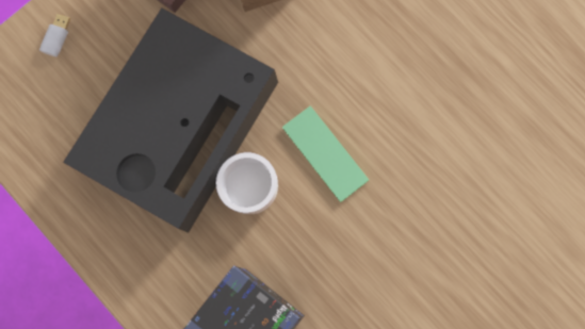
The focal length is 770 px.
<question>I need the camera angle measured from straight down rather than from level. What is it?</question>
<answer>10°.</answer>
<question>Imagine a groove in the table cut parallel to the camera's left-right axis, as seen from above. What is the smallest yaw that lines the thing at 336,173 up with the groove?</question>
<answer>53°.</answer>
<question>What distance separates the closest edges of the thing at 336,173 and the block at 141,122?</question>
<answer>1 inch.</answer>
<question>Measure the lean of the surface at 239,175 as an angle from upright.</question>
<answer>89°.</answer>
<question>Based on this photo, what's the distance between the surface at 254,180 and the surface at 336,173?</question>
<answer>3 inches.</answer>
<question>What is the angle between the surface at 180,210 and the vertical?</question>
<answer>89°.</answer>
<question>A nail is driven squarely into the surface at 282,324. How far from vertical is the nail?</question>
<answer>0°.</answer>
